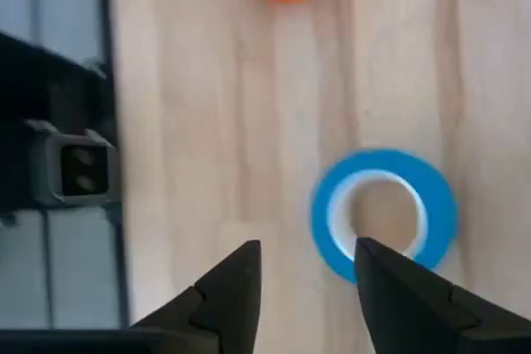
Centering the claw on the blue roll at pixel (373, 165) means moving it 33 millimeters to the right and 10 millimeters up.
The along-axis distance from the fingertips to the blue roll at pixel (373, 165) works out to 58 millimeters.
